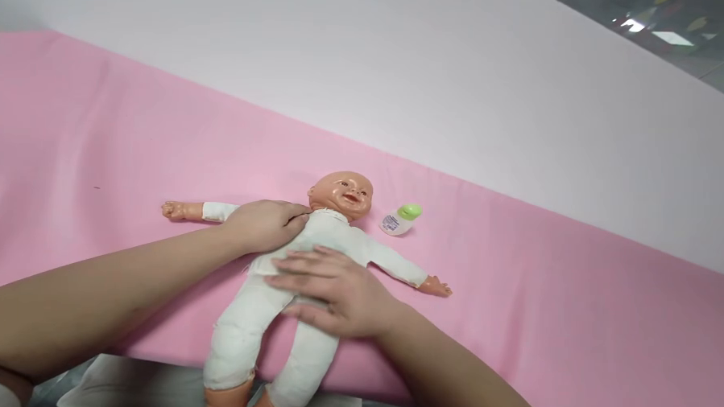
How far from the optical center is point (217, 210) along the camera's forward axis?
36.5cm

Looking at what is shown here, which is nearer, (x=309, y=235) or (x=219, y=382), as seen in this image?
(x=219, y=382)

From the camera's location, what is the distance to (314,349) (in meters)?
0.24

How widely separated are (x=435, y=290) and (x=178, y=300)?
0.40 metres

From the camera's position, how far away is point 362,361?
297mm

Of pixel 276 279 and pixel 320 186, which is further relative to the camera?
pixel 320 186

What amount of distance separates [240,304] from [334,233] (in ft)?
0.60

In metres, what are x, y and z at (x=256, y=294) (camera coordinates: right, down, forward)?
(-0.122, 0.138, 0.264)

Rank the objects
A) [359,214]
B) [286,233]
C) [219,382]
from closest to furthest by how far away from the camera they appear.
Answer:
[219,382] < [286,233] < [359,214]

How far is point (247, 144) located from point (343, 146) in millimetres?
291

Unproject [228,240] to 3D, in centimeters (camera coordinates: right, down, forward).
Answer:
(-16.5, 5.9, 28.5)

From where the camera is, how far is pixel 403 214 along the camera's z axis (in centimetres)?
48.8

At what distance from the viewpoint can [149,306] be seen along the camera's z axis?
21.5 centimetres

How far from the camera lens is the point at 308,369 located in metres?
0.23

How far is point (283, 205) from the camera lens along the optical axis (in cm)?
35.3

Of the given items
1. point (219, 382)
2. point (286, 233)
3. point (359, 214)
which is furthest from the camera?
point (359, 214)

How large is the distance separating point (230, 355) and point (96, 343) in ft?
0.39

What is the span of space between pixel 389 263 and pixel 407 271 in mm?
35

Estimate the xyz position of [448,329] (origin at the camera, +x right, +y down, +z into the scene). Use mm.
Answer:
(145, 281, 411)

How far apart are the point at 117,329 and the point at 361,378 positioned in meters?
0.28

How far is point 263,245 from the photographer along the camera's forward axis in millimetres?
315

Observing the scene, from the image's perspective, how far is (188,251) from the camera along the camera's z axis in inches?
9.99
